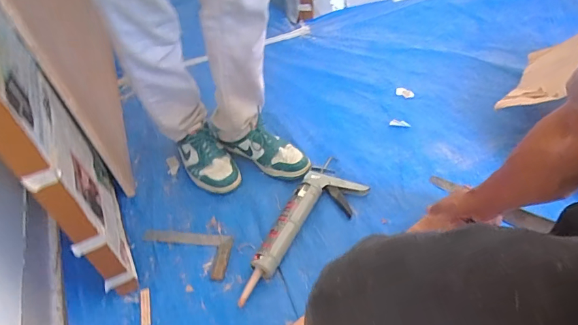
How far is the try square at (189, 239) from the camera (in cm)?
83.6
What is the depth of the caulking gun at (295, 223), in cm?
83.8
